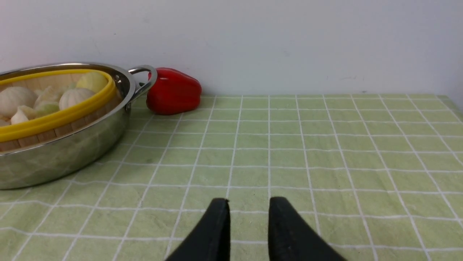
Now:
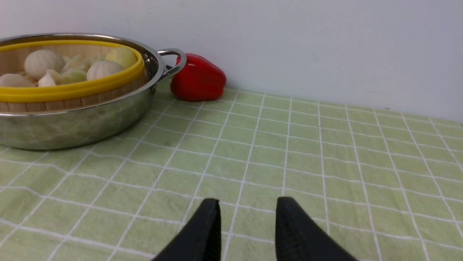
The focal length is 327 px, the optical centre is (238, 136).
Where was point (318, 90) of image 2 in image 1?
[293, 84]
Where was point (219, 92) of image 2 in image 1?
[196, 102]
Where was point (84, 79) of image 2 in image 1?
[57, 109]
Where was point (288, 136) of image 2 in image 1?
[270, 134]
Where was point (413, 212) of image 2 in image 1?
[399, 190]
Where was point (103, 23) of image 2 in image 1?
[71, 50]
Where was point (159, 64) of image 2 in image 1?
[130, 82]
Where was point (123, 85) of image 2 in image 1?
[96, 109]
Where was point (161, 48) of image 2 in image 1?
[131, 66]
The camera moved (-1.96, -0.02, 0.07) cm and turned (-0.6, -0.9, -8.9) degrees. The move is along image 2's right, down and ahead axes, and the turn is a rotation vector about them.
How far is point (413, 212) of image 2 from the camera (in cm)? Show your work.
In image 1: (399, 190)
Lens distortion: small
With the camera's turn undone = (399, 190) rotated by (0.6, 0.9, 8.9) degrees = (395, 212)
Disparity in x = 395 - 413 = -18 px
Pixels from centre = 395 - 238 = 157 px
Depth = (focal length × move right - pixels from centre × move ahead) / disparity = (327 × (-1.96) - 157 × 0.07) / (-18) = (-640.92 - 10.99) / (-18) = -651.91 / (-18) = 36.2 cm
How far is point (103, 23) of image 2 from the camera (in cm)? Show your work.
In image 1: (71, 50)
Lens distortion: small
With the camera's turn undone = (71, 50) rotated by (0.6, 0.9, 8.9) degrees = (92, 23)
Disparity in x = 92 - 103 = -11 px
Pixels from centre = 92 - 238 = -146 px
Depth = (focal length × move right - pixels from centre × move ahead) / disparity = (327 × (-1.96) - (-146) × 0.07) / (-11) = (-640.92 - (-10.22)) / (-11) = -630.7 / (-11) = 57.3 cm
